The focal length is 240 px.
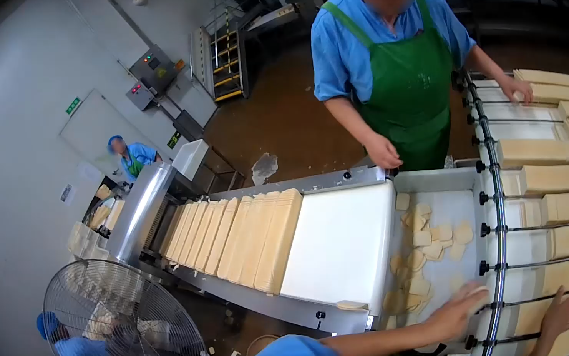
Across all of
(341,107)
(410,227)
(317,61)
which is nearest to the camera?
(317,61)

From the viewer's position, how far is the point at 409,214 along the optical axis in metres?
0.854

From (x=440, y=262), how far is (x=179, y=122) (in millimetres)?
4117

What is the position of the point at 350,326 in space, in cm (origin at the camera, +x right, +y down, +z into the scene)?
(17.5, 40.2, 52.6)

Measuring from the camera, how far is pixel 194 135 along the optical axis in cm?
394.1

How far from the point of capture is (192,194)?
146.6cm

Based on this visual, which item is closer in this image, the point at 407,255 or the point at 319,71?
the point at 319,71

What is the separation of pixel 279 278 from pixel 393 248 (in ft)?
1.516

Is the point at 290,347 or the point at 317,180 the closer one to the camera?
the point at 290,347

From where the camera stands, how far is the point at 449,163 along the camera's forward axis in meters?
1.414

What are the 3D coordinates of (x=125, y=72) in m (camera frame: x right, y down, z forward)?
(-2.599, -1.690, 2.899)

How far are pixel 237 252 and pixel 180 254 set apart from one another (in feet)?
1.579

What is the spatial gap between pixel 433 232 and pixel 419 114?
464 millimetres

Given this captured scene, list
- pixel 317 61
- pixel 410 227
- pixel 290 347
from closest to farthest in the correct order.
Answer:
pixel 290 347, pixel 317 61, pixel 410 227

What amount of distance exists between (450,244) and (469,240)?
0.083m

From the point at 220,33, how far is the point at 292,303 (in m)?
4.208

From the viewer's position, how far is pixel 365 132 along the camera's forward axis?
690mm

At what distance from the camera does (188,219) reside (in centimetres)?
131.1

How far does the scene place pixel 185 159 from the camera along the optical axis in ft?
7.270

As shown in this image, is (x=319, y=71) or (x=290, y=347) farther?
(x=319, y=71)

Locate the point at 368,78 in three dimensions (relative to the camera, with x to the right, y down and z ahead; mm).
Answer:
(231, -271, 581)

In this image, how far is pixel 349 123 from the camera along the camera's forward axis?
721mm

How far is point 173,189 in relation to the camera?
154.6 cm
